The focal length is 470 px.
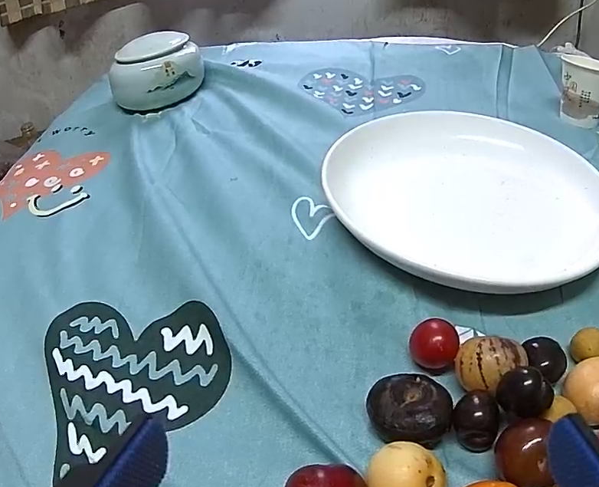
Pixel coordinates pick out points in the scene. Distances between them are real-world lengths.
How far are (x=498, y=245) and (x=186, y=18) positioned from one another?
3.726 feet

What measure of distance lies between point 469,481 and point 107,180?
44.0 cm

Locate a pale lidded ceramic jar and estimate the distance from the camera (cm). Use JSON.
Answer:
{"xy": [157, 70], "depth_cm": 57.7}

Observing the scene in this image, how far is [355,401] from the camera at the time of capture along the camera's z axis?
0.852 ft

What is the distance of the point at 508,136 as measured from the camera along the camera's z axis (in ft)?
1.459

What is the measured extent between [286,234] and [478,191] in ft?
0.576

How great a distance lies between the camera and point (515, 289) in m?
0.285

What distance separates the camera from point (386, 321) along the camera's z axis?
304mm

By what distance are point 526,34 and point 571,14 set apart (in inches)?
5.82

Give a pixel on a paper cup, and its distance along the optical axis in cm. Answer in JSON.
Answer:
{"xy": [586, 90], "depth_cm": 47.8}

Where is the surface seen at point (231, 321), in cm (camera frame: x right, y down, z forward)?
(-4.6, 5.2, 31.2)

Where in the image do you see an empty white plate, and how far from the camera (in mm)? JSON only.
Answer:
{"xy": [471, 199], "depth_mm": 393}

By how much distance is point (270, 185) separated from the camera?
43.6 cm

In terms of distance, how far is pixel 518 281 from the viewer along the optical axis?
0.275 m

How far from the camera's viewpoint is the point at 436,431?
8.70 inches

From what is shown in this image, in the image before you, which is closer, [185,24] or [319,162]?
[319,162]

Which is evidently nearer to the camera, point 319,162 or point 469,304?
point 469,304

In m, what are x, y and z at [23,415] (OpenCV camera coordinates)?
(-0.189, 0.108, 0.262)

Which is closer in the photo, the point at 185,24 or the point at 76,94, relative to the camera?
the point at 185,24

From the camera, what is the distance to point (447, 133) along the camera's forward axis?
0.461 m
